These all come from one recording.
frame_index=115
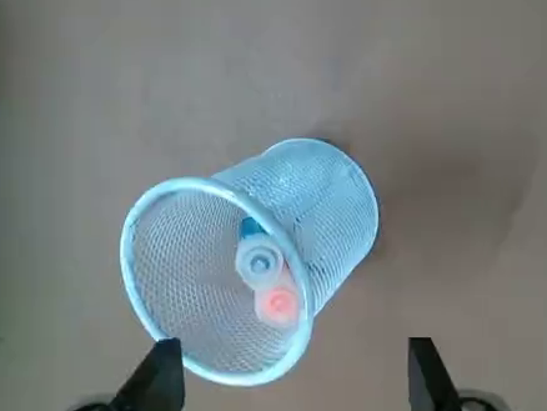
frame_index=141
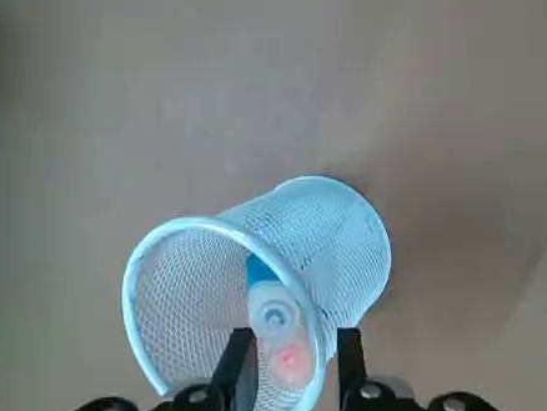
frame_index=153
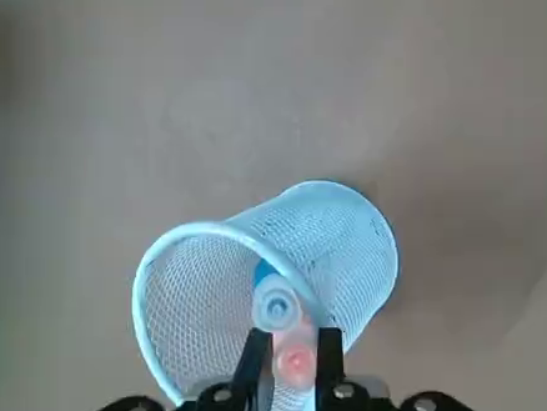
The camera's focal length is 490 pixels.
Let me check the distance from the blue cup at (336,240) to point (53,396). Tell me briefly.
Somewhere around 0.344 m.

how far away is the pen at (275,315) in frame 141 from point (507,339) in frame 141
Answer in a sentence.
My estimate is 0.127 m.

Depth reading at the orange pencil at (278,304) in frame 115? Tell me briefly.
Depth: 0.189 m.

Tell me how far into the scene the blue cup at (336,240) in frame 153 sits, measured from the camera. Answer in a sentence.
The camera is 0.210 m from the blue cup at (336,240) in frame 153.

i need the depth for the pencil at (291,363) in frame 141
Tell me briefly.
Close to 0.174 m.

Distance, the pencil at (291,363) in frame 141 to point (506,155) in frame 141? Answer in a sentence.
I get 0.130 m.

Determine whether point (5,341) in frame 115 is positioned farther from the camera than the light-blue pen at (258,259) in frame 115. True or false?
True.

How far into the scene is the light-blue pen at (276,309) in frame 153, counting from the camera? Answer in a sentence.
The depth is 0.178 m.

